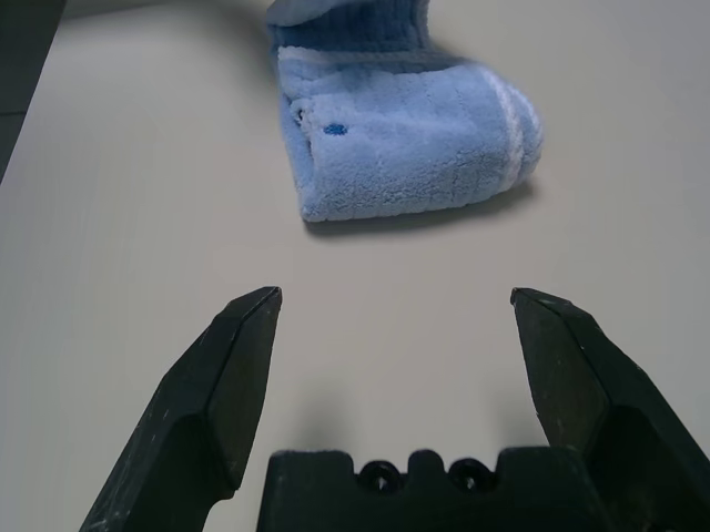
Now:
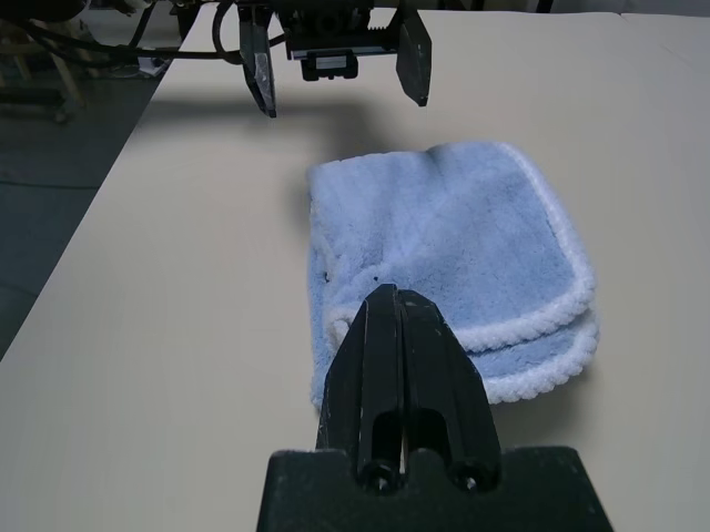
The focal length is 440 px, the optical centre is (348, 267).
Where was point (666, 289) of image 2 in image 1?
[597, 114]
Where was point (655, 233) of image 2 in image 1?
[590, 66]
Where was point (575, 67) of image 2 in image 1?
out of view
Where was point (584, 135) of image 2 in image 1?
out of view
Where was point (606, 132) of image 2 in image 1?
out of view
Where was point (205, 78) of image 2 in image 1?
out of view
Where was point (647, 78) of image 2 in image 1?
out of view
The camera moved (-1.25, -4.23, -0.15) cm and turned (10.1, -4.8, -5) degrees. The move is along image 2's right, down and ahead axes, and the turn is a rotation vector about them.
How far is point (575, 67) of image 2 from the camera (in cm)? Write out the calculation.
Match in image 1: out of view, so can't triangulate
Estimated depth ~ 47.8 cm
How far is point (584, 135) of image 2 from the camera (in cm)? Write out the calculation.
Match in image 1: out of view, so can't triangulate
Estimated depth ~ 36.6 cm
